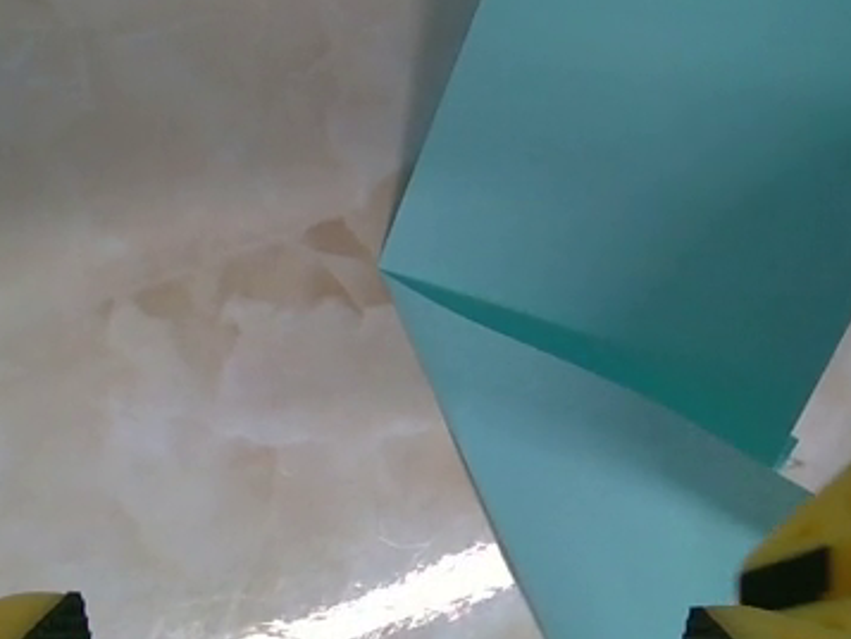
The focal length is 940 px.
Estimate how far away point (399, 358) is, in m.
0.202
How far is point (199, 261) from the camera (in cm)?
18.3
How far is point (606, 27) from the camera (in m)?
0.188
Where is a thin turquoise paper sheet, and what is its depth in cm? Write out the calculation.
Position in the image: (721, 58)
Edge pixels: (411, 185), (825, 363)
Span in pixels = √((825 − 411)² + (363 − 185)²) = 451 px
Physical span ≈ 9.7 cm
Depth = focal length × physical span ÷ span in pixels = 940 × 9.7 ÷ 451 = 20.2 cm
